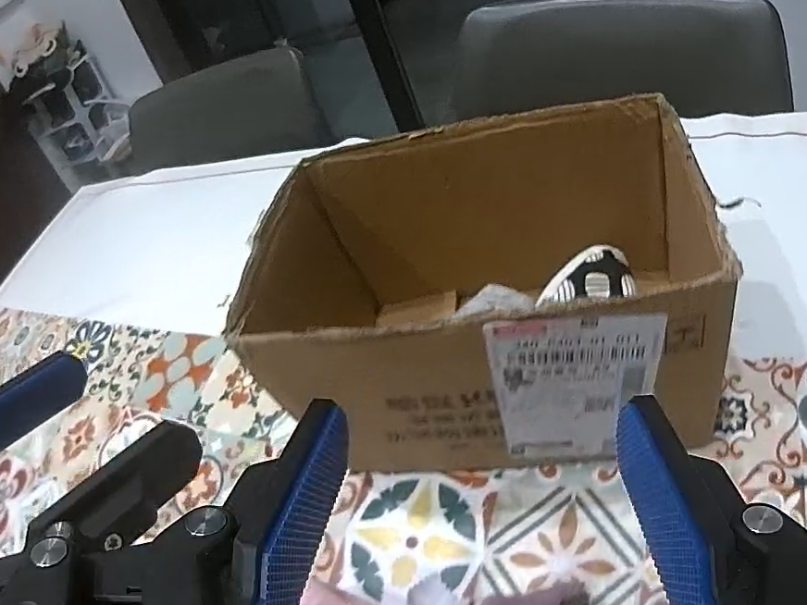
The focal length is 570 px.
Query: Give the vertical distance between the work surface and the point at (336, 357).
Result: About 13 cm
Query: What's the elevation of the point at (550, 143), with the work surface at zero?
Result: About 13 cm
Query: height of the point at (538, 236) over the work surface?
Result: About 6 cm
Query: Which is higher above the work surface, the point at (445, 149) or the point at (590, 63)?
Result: The point at (445, 149)
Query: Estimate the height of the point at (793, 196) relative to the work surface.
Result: About 0 cm
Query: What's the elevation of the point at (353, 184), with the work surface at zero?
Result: About 13 cm
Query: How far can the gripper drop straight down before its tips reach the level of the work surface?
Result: About 20 cm
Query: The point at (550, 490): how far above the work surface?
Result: About 0 cm
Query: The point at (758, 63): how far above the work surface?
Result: About 4 cm
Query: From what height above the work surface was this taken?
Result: About 31 cm
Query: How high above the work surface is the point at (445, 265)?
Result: About 4 cm
